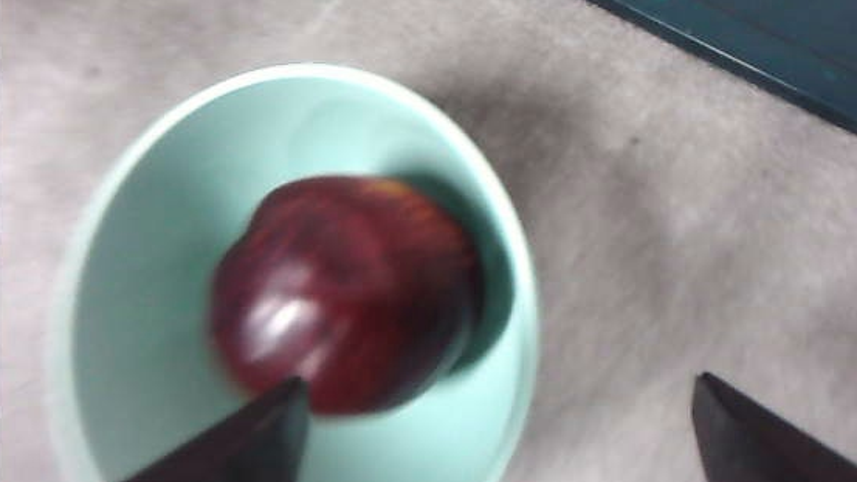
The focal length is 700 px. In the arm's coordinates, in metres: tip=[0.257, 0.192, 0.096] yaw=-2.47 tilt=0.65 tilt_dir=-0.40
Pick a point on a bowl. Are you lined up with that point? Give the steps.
Bowl: pixel (130, 324)
Going straight down, the gripper lands at: (588, 387)
Error right in the picture ≈ -0.116 m
Error up in the picture ≈ 0.015 m
Picture right, in the arm's axes = (cos(yaw), sin(yaw)) = (cos(-2.47), sin(-2.47)) = (-0.783, -0.622)
Picture up, in the arm's axes = (-sin(yaw), cos(yaw)) = (0.622, -0.783)
Move = error right × picture right + error up × picture up = -0.116 × (-0.783, -0.622) + 0.015 × (0.622, -0.783) = (0.100, 0.060) m
Goal = tip + move = (0.257, 0.192) + (0.100, 0.060) = (0.357, 0.252) m
Distance to move = √(0.100² + 0.060²) = 0.117 m
Lined up (within 0.02 m)? 0.117 ≥ 0.02, so no
